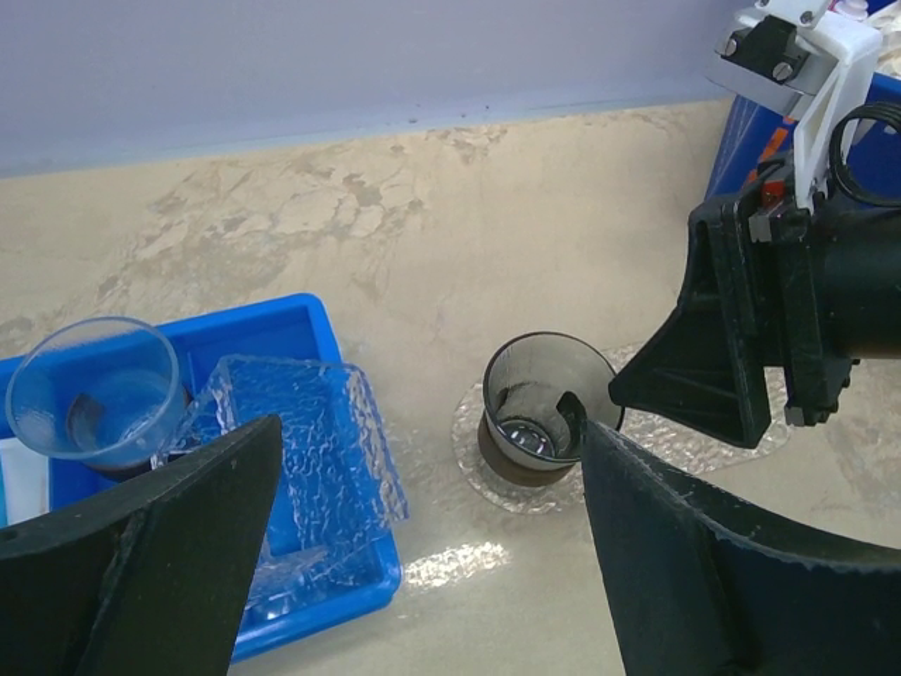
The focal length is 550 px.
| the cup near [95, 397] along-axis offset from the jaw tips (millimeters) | 118 |
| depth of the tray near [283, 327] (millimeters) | 373 |
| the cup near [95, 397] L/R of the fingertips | left |
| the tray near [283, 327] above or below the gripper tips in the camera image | above |
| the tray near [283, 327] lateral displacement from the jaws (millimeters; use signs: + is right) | -110 |
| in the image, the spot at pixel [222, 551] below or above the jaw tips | below |
